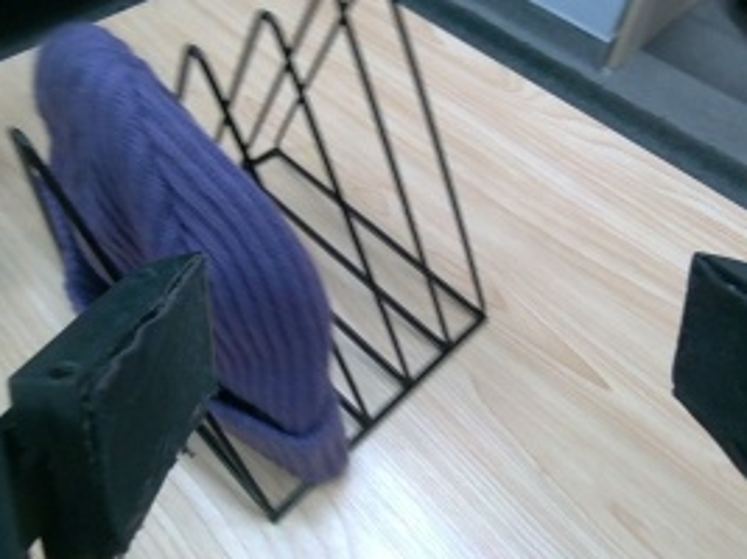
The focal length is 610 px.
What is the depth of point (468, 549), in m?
0.28
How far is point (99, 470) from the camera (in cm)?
6.3
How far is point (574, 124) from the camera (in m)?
0.46
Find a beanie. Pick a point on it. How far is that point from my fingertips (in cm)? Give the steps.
Where the fingertips would meet: pixel (441, 292), depth: about 11.2 cm
Beanie: pixel (180, 233), depth: about 19.6 cm
Forward = object depth - fingertip depth = 19.6 - 11.2 = 8.4 cm
Right of the fingertips: about -7.8 cm
Down from the fingertips: about -1.3 cm
Straight-line distance = sqrt(forward^2 + right^2 + down^2) = sqrt(8.4^2 + (-7.8)^2 + (-1.3)^2) = 11.5 cm
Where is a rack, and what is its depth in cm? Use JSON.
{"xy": [362, 174], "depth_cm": 41.6}
